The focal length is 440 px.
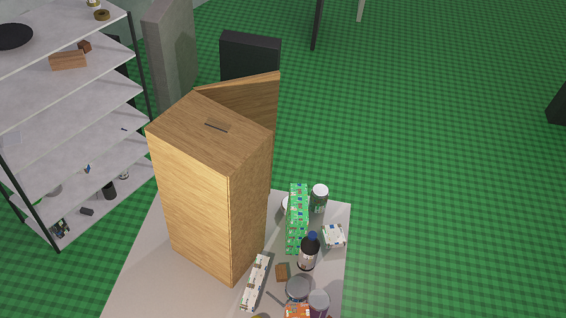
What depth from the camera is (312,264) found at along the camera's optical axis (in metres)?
1.53

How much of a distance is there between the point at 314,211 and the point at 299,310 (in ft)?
1.66

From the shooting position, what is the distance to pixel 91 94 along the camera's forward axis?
2257 millimetres

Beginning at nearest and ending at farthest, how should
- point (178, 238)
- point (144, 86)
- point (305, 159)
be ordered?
point (178, 238)
point (144, 86)
point (305, 159)

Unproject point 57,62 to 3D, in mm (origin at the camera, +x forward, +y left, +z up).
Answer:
(1990, 1014, 436)

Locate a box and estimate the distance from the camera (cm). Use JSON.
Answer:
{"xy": [296, 217], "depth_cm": 144.0}

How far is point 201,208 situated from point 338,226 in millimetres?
627

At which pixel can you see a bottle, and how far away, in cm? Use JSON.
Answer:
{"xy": [308, 252], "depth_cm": 146.2}

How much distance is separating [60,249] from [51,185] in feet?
1.50

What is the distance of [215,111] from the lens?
1185mm

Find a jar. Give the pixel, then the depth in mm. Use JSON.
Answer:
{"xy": [318, 198], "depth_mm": 1655}

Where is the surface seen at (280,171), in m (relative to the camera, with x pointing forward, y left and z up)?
(2.882, 0.014, -0.080)

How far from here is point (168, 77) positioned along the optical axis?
2.82 meters

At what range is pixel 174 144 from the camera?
1098 mm

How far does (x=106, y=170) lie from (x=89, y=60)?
0.67 m

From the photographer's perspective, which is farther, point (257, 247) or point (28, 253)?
point (28, 253)

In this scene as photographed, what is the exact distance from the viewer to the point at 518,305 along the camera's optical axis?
2.39 meters

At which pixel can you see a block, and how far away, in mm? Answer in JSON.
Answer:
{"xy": [281, 273], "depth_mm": 1528}

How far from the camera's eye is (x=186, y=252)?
1524 mm

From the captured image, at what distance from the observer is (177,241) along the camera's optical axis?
4.940ft

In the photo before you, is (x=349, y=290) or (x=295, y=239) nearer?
(x=295, y=239)
